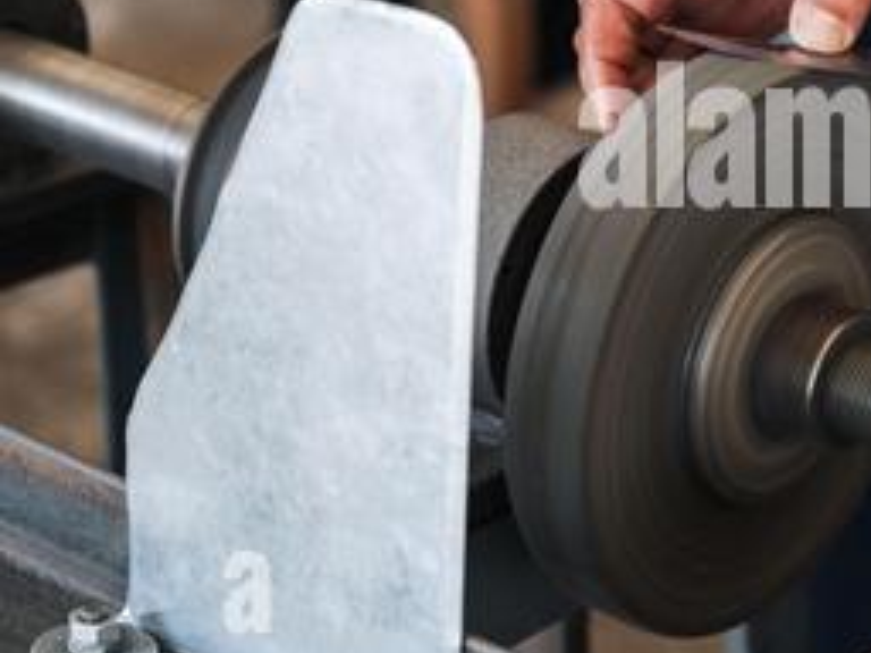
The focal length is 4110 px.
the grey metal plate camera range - 117 cm
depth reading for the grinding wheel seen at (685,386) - 127 cm
